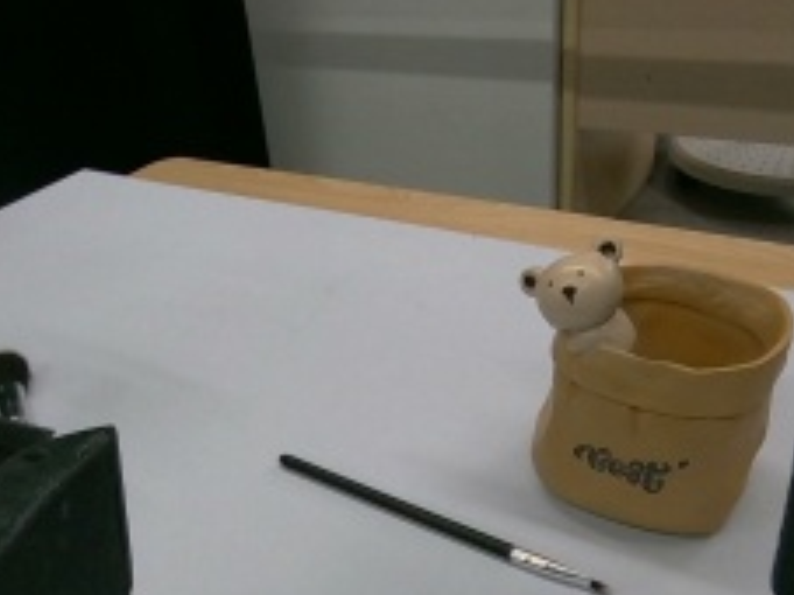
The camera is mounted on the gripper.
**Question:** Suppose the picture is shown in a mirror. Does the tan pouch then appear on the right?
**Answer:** No.

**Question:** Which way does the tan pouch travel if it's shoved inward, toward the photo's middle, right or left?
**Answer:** Left.

